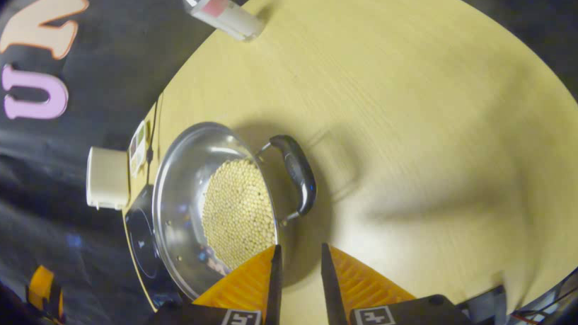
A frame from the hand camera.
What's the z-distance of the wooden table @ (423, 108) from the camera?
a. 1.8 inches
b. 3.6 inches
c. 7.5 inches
c
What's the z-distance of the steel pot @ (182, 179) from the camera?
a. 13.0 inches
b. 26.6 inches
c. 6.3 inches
a
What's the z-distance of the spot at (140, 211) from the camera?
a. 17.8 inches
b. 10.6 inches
a
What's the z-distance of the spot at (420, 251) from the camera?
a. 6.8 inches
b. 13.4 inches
a
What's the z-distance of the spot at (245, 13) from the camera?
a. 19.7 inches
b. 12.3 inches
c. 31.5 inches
b
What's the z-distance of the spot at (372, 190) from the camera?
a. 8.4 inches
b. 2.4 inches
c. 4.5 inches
a
